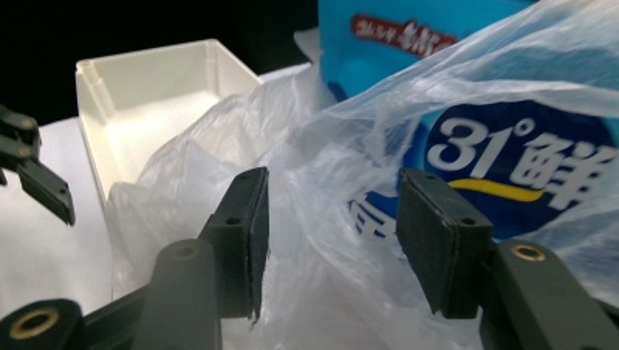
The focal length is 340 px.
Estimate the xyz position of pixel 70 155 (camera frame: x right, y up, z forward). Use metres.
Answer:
(-0.298, 0.024, 0.412)

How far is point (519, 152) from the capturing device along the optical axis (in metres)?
0.128

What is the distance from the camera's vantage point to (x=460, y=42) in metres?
0.120

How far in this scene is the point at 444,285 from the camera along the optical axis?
0.242 ft

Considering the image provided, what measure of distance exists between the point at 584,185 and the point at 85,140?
0.469m

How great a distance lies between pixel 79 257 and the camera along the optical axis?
0.310 meters

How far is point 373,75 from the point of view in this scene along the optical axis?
0.146m

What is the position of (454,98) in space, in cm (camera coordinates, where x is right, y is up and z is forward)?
(5.5, 2.9, 12.7)

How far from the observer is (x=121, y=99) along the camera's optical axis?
47.4cm

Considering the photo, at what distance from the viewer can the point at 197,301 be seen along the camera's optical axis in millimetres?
54

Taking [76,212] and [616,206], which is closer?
[616,206]

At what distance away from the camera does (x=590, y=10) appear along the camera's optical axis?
0.101 meters

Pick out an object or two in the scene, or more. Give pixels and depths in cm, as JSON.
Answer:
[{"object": "blue carton", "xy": [410, 58], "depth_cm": 13.3}]

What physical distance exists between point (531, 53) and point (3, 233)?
44.4 centimetres

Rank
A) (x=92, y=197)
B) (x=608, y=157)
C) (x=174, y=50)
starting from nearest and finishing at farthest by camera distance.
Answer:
(x=608, y=157) < (x=92, y=197) < (x=174, y=50)

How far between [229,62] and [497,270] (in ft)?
1.551

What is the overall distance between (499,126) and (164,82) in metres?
0.482
